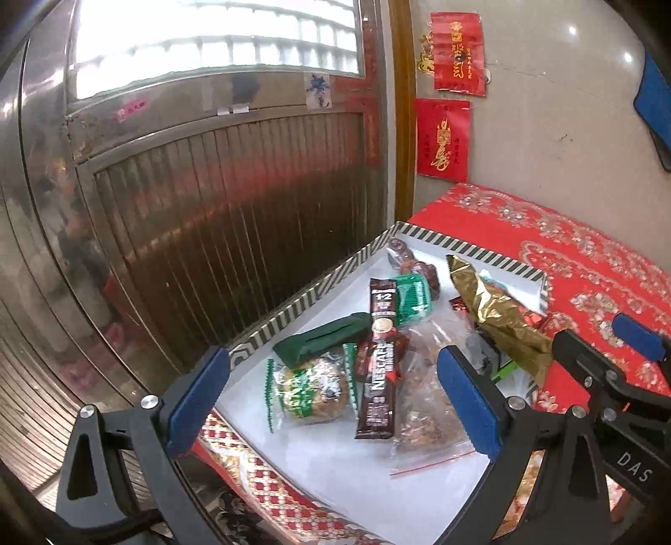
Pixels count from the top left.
**Quick one: depth of point (196, 84)? Tell me briefly.**
Point (196, 84) sits about 25.4 cm away.

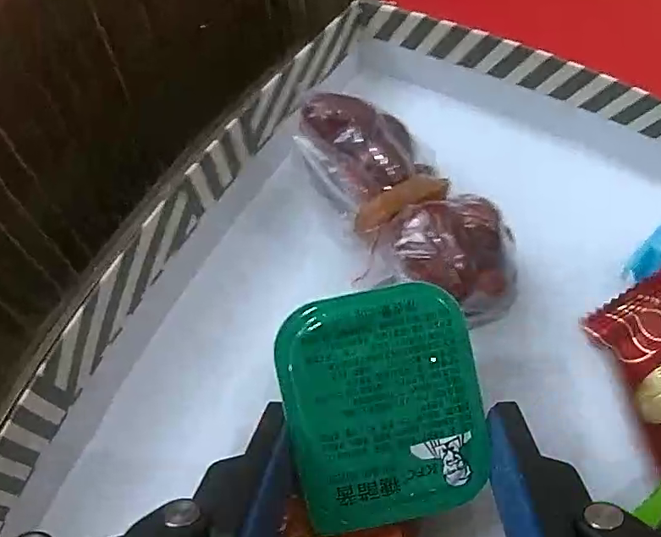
**Quick one: depth of point (20, 110)? Tell me briefly.**
Point (20, 110) sits about 31.0 cm away.

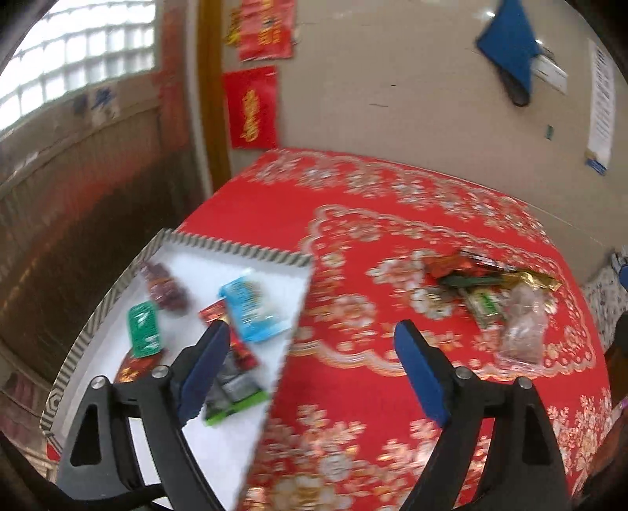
**Quick one: depth of point (176, 299)? Tell me briefly.**
Point (176, 299) sits about 22.6 cm away.

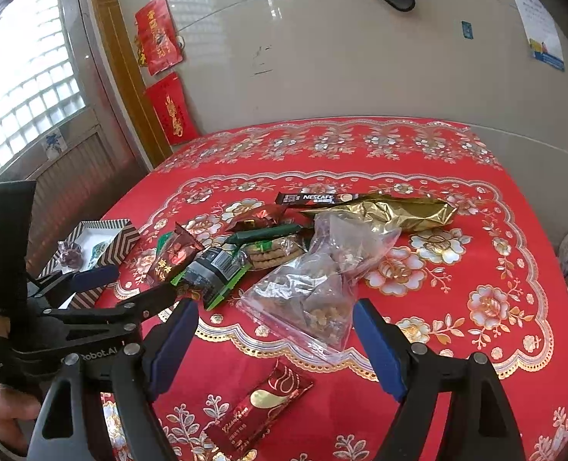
**Quick one: depth of point (169, 340)? Tell me briefly.**
Point (169, 340) sits about 7.5 cm away.

